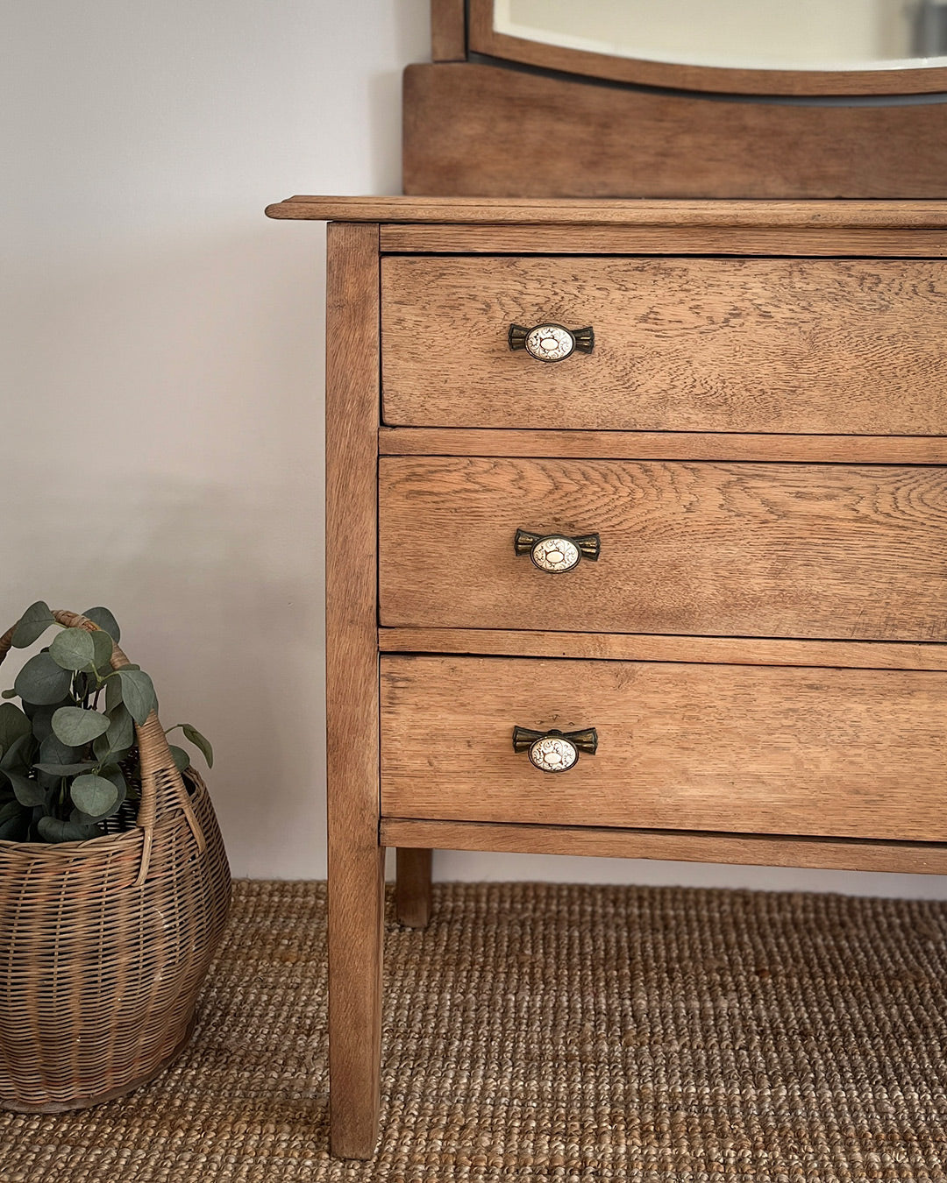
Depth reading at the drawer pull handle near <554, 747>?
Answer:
1.45 meters.
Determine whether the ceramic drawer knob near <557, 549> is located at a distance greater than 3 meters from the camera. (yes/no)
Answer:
No.
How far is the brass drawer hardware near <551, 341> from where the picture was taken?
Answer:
1.41 meters.
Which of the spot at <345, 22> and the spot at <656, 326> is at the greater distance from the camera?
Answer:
The spot at <345, 22>.
